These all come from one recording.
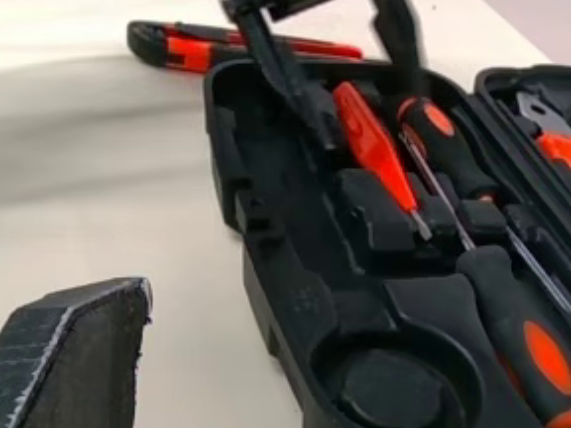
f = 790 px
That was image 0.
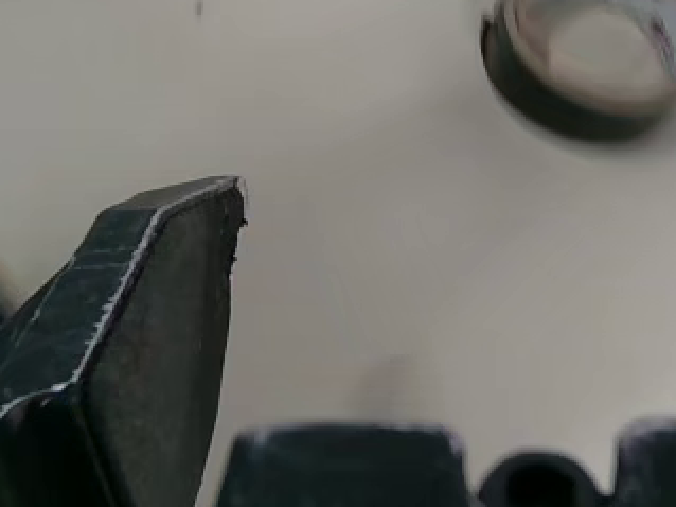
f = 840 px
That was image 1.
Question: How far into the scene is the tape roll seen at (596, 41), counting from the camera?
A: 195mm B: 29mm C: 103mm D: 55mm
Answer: A

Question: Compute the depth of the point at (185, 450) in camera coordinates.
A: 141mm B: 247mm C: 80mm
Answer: C

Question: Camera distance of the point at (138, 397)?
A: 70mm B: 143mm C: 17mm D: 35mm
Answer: A

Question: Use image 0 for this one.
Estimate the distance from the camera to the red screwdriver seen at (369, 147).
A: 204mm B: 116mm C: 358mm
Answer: C

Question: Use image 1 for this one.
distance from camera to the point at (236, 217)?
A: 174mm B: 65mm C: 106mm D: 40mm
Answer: C

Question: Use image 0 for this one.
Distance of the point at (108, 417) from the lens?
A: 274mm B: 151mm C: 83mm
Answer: C

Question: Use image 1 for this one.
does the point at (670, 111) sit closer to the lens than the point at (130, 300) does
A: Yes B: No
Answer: B

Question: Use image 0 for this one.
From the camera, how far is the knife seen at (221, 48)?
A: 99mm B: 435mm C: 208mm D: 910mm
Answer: B

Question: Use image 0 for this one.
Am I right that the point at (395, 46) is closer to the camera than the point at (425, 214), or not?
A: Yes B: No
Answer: B

